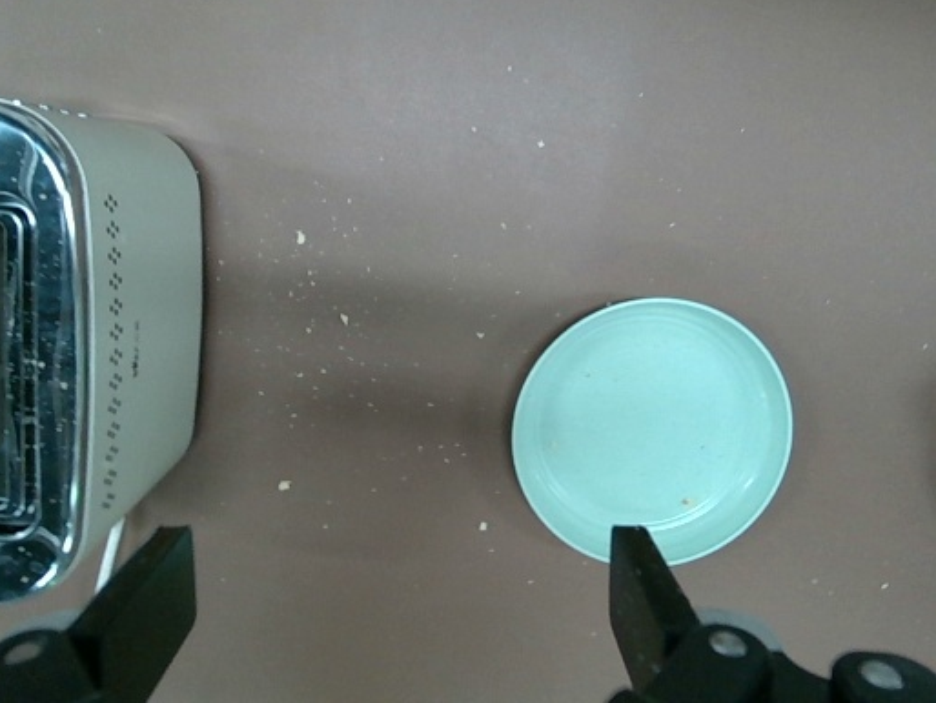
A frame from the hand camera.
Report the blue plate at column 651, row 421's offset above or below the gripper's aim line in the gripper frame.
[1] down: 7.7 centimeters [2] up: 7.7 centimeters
[1]
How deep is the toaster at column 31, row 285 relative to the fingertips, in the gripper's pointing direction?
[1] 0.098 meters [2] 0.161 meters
[2]
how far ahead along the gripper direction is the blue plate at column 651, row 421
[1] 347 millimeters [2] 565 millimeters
[1]
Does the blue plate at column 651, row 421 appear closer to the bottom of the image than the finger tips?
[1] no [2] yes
[1]
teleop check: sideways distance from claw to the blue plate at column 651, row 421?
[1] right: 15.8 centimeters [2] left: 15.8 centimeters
[1]
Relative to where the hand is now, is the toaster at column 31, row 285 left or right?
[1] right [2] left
[2]
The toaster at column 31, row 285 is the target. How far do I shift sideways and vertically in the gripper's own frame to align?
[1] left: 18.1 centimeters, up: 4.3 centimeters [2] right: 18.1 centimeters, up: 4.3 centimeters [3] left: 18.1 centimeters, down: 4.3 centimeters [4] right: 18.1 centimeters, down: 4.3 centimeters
[1]
